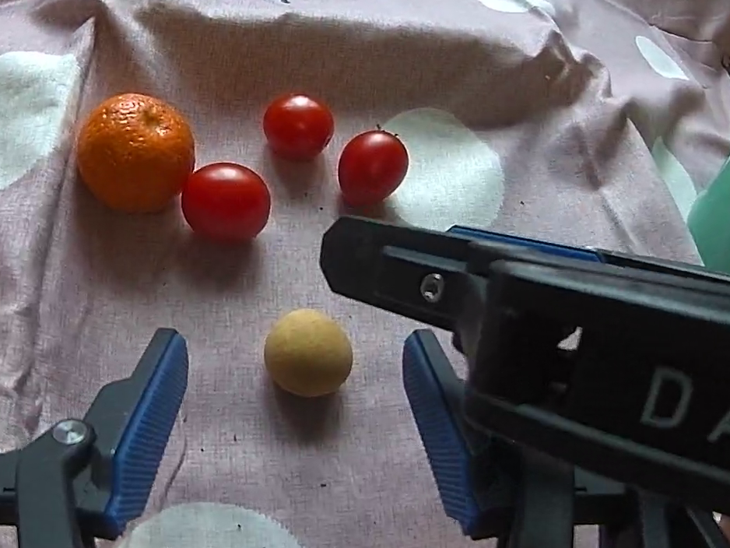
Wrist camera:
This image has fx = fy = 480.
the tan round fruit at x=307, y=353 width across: 2.7 centimeters.
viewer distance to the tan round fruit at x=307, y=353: 13.5 centimeters.
